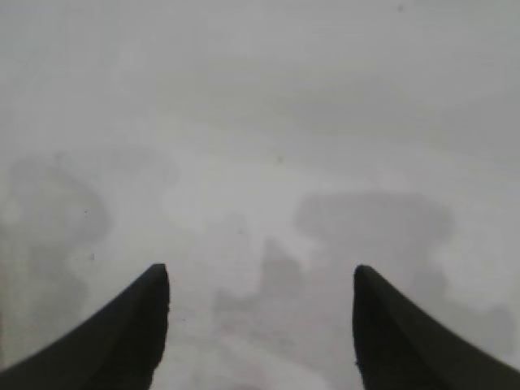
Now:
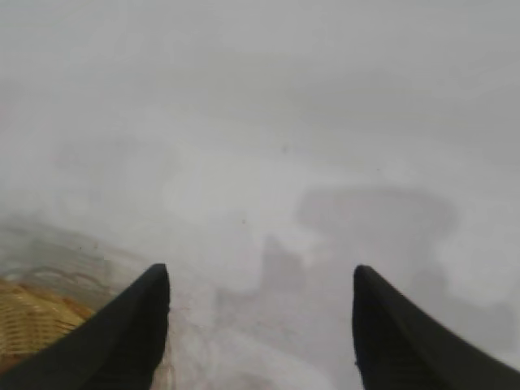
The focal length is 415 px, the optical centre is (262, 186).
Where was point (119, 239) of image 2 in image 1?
[116, 247]
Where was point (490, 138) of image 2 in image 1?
[481, 142]
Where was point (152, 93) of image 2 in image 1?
[149, 103]
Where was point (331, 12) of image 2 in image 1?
[323, 22]
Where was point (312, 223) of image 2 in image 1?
[308, 228]
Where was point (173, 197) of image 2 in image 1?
[170, 204]
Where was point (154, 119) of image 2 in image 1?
[151, 128]
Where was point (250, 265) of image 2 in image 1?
[247, 271]
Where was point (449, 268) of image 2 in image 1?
[445, 270]
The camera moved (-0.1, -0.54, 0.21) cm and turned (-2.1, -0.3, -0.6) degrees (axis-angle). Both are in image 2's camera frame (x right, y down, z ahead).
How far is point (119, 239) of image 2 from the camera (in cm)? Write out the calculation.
Match in image 1: (116, 247)
Lens distortion: small
With the camera's turn undone = (116, 247) rotated by (2.1, 0.3, 0.6) degrees = (119, 230)
Parallax in y = 230 - 239 = -9 px, too small to triangulate
Depth ~ 26.7 cm
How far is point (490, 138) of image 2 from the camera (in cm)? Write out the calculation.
Match in image 1: (481, 142)
Lens distortion: small
With the camera's turn undone = (481, 142) rotated by (2.1, 0.3, 0.6) degrees = (485, 129)
Parallax in y = 129 - 138 = -9 px, too small to triangulate
Depth ~ 22.0 cm
